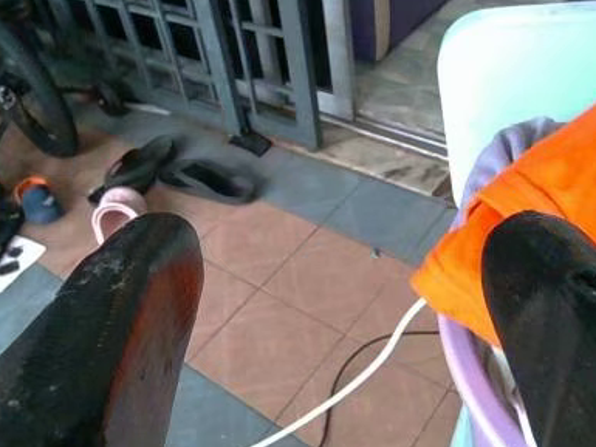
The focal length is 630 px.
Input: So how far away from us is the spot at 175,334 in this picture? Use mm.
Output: 93mm from the camera.
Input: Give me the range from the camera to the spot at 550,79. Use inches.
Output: Roughly 17.2in from the viewpoint.
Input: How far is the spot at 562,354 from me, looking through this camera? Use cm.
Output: I'd estimate 7.9cm.
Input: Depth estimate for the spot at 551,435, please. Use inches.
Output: Roughly 3.4in from the viewpoint.
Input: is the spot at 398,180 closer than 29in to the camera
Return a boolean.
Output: False
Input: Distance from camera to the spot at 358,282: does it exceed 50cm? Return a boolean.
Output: True
